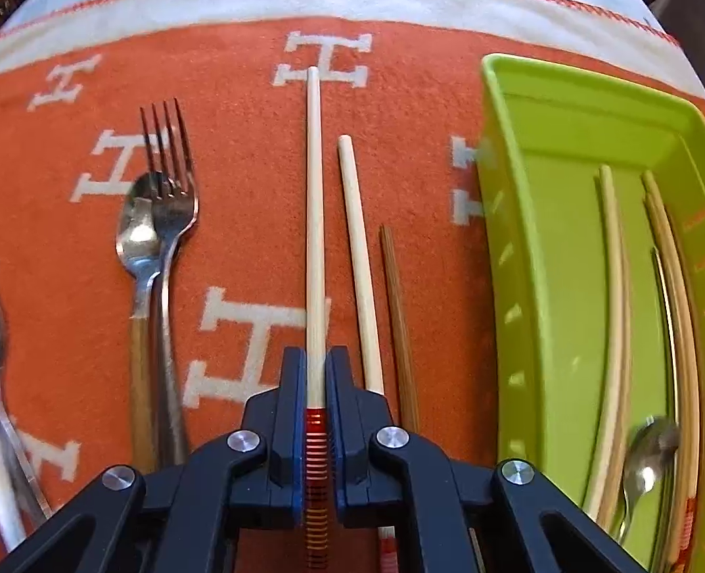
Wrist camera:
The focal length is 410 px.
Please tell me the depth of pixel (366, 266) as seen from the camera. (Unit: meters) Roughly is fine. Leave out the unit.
0.14
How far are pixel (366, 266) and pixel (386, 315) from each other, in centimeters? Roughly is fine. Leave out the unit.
2
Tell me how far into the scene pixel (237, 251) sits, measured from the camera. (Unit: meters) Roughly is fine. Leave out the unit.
0.15
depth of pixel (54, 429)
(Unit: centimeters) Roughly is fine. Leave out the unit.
12
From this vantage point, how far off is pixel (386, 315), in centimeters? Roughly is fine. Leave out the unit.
14
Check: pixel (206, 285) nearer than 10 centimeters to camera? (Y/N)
N.
